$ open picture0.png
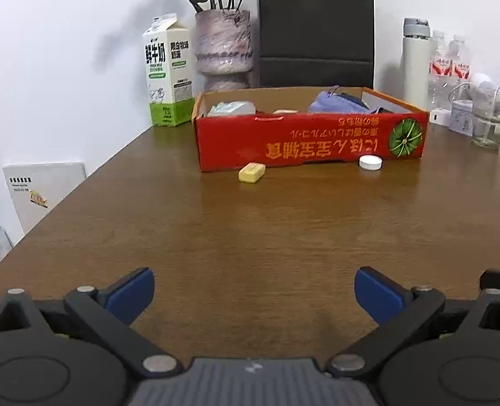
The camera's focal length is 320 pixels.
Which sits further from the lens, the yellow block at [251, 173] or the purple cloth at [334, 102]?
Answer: The purple cloth
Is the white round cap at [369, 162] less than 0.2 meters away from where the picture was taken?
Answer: No
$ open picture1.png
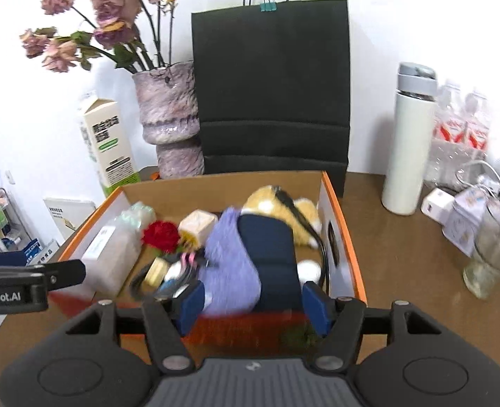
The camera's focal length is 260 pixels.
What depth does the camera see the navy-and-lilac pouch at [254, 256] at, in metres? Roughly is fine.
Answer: 0.25 meters
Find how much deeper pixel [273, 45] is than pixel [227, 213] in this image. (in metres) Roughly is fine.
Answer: 0.05 meters
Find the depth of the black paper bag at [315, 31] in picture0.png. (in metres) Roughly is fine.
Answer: 0.61 meters
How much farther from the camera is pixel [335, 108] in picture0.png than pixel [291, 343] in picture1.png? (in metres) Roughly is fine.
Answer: 0.26 meters
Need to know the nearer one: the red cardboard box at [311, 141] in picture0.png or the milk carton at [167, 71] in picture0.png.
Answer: The red cardboard box
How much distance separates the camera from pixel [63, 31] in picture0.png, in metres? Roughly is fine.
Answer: 0.73 meters
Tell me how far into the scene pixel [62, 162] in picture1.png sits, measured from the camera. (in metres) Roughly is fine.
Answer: 0.78 meters
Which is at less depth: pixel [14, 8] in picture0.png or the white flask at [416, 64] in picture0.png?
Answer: The white flask at [416, 64] in picture0.png
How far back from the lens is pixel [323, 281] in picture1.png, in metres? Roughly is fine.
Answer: 0.28 meters
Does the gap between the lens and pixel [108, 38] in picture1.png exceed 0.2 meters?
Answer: Yes
